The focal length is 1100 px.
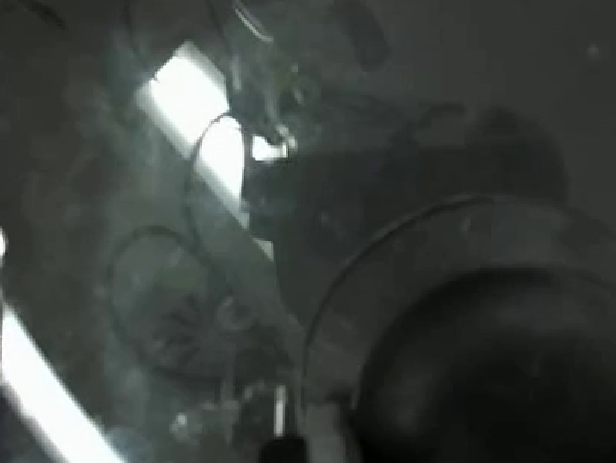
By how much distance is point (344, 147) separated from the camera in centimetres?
21.6

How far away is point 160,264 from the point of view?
0.699ft

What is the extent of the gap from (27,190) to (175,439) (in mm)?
56

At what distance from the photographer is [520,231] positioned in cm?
17.2

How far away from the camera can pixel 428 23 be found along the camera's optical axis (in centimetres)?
22.0

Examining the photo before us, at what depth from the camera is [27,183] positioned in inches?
8.42

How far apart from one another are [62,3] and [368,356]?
95 mm

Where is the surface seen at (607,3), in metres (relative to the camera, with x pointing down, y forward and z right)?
(-0.044, 0.223, 0.059)

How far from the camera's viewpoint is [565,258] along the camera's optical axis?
166 millimetres

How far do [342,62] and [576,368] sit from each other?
0.089 meters

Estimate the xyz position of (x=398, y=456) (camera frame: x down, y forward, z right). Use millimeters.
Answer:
(32, 153, 13)

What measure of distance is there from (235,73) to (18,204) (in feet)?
0.159

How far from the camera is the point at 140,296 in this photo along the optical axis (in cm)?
21.3

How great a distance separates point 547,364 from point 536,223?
0.030 m

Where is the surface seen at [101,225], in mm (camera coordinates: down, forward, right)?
(-1, 214, -40)

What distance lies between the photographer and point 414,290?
163 millimetres

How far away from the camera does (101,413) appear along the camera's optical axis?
214 millimetres
